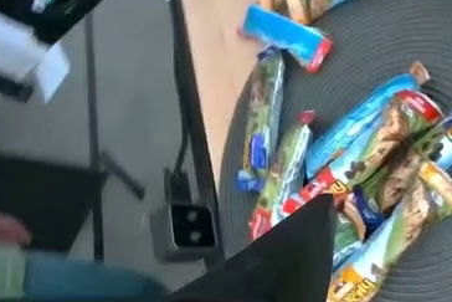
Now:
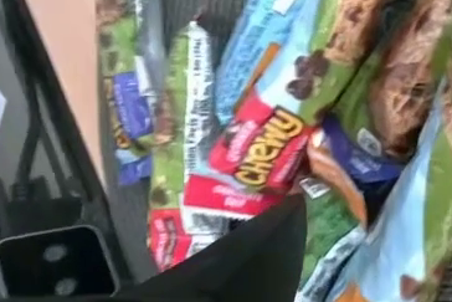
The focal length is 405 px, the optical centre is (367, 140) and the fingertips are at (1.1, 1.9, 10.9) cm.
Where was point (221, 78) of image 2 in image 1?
[313, 157]
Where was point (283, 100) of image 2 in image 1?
[341, 177]
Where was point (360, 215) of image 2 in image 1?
[361, 236]
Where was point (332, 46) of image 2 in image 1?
[368, 160]
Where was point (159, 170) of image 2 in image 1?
[267, 190]
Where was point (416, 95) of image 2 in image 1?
[398, 191]
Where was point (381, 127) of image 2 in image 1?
[380, 200]
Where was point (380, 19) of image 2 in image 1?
[391, 153]
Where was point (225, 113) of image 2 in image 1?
[310, 173]
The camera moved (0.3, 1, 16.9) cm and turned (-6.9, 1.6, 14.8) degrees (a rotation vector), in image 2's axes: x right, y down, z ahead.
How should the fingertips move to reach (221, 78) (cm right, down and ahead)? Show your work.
Match in image 1: (313, 157)
Lens distortion: small
Without the rotation = (313, 157) rotated by (6.9, -1.6, -14.8) degrees = (301, 123)
Disparity in x = 301 - 221 = 80 px
Pixels from centre = 301 - 367 = -66 px
Depth = (focal length * move right - pixels from centre * move ahead) / disparity = (405 * 0.3 - (-66) * 16.9) / 80 = (121.5 - (-1115.4)) / 80 = 1236.9 / 80 = 15.5 cm
Right of the camera = (x - centre x) * depth / focal length = (221 - 367) * 15.5 / 405 = -5.6 cm
Down from the camera = (y - centre y) * depth / focal length = (78 - 140) * 15.5 / 405 = -2.4 cm
From the fingertips = (right, down, depth) - fingertips = (-5.6, -2.4, 15.5) - (1.1, 1.9, 10.9) = (-6.7, -4.3, 4.6) cm
Between the fingers? no
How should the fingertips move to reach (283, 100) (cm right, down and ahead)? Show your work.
Match in image 1: (341, 177)
Lens distortion: small
Without the rotation = (341, 177) rotated by (6.9, -1.6, -14.8) degrees = (334, 136)
Disparity in x = 334 - 283 = 51 px
Pixels from centre = 334 - 367 = -33 px
Depth = (focal length * move right - pixels from centre * move ahead) / disparity = (405 * 0.3 - (-33) * 16.9) / 51 = (121.5 - (-557.7)) / 51 = 679.2 / 51 = 13.3 cm
Right of the camera = (x - centre x) * depth / focal length = (283 - 367) * 13.3 / 405 = -2.8 cm
Down from the camera = (y - centre y) * depth / focal length = (100 - 140) * 13.3 / 405 = -1.3 cm
From the fingertips = (right, down, depth) - fingertips = (-2.8, -1.3, 13.3) - (1.1, 1.9, 10.9) = (-3.9, -3.2, 2.4) cm
Between the fingers? no
